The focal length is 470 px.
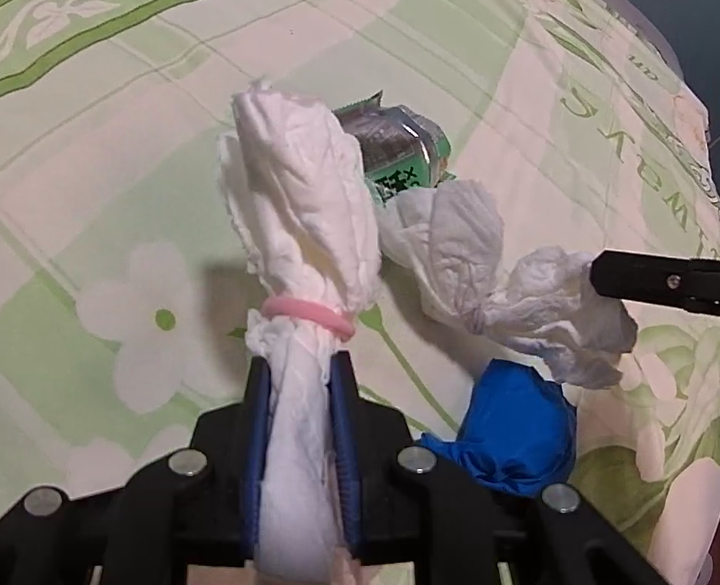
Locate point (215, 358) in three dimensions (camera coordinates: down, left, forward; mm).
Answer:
(27, 57, 182)

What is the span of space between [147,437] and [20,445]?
4.9 centimetres

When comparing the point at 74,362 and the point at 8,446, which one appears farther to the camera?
the point at 74,362

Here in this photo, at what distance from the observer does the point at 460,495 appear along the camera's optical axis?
73 millimetres

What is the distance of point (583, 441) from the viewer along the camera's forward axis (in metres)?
0.25

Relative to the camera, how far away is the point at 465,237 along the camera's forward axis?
0.20 meters

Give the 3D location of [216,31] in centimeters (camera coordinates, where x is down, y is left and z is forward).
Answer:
(-17.7, 9.4, 27.3)

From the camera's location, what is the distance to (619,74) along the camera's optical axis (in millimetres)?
572

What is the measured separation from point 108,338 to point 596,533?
0.17 meters

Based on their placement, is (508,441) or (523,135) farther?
(523,135)

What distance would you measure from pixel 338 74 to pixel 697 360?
0.40m

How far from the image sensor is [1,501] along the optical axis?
11.8 centimetres

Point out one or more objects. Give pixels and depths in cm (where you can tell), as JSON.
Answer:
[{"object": "pink band", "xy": [308, 314]}, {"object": "white tissue roll", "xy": [305, 210], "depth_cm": 12.2}]

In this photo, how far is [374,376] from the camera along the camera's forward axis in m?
0.21

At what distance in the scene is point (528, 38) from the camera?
0.47m

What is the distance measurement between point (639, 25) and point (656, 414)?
120.7 cm

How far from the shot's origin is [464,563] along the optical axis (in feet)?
0.19

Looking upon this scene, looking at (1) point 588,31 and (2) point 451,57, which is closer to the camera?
(2) point 451,57
